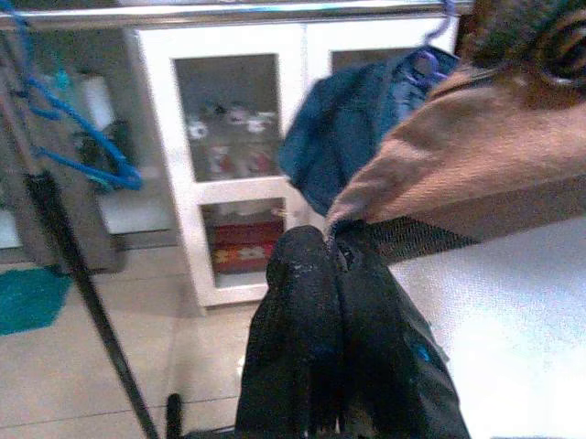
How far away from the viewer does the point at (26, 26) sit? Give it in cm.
In this image, the depth of the point at (26, 26) is roughly 36.5 centimeters.
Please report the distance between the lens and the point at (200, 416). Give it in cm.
The camera is separated from the point at (200, 416) by 89.7 centimeters.
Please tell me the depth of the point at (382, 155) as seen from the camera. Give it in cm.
The point at (382, 155) is at a depth of 8.5 centimeters.
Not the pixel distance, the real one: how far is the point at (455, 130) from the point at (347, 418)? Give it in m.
A straight line from the point at (455, 130) to the point at (347, 418) would be 0.059 meters long.
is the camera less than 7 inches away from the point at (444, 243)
Yes.
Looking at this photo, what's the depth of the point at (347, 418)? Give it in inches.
The camera is separated from the point at (347, 418) by 2.4 inches.
